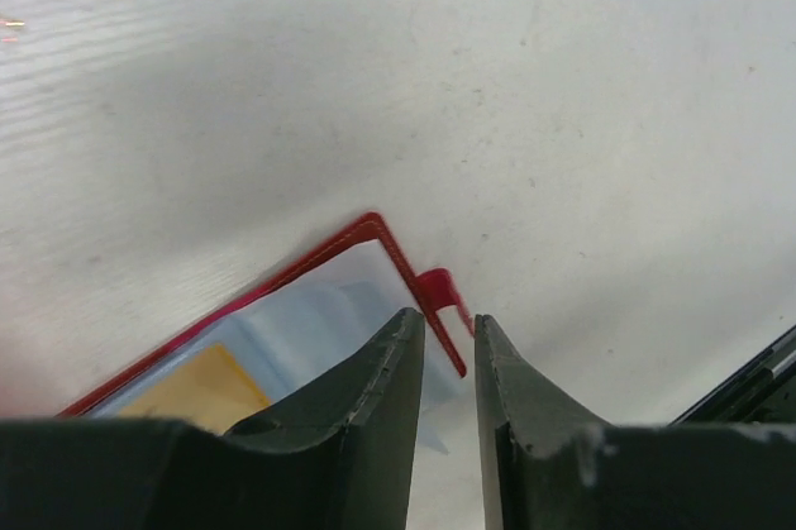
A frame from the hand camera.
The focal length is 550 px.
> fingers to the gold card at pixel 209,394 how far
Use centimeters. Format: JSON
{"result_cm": 12.1}
